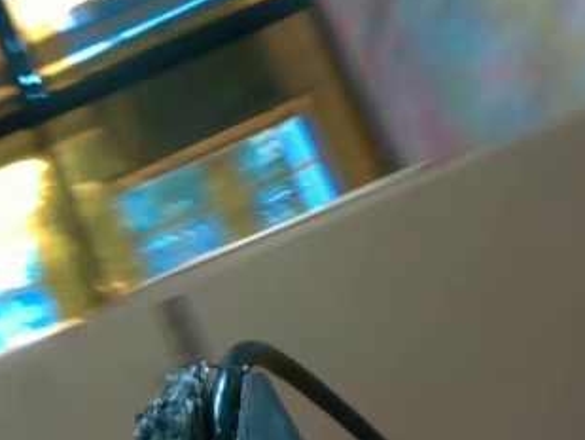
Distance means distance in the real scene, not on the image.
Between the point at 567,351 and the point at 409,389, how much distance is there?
0.467ft

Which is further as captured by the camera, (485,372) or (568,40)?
(568,40)

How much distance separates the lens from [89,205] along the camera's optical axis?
9.336ft

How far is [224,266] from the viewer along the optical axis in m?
0.57

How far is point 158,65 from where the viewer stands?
2.88m

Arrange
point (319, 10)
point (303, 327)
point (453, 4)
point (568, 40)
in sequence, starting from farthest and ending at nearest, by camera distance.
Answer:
point (319, 10) → point (453, 4) → point (568, 40) → point (303, 327)

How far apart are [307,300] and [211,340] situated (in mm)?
95

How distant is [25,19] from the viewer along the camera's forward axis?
2823 millimetres

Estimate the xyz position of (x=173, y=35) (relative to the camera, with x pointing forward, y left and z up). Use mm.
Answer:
(2885, 580, 896)

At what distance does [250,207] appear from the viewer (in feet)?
9.42

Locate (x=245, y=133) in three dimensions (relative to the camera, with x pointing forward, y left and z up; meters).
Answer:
(2.879, 0.228, 0.409)

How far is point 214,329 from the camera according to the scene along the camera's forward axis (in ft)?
1.86

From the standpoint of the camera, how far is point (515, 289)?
57.7cm

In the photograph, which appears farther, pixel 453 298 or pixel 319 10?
pixel 319 10

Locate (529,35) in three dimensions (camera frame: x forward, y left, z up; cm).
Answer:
(150.7, -56.7, 44.7)

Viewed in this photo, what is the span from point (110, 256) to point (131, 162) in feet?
1.50

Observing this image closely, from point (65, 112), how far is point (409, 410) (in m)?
2.68

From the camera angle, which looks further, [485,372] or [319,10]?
[319,10]

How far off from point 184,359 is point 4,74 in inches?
108.06

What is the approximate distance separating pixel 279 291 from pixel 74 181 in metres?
2.51

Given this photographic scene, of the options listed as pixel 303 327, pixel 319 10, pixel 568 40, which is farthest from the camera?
pixel 319 10

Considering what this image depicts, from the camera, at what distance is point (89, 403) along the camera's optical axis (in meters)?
0.56

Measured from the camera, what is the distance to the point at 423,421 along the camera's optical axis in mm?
566
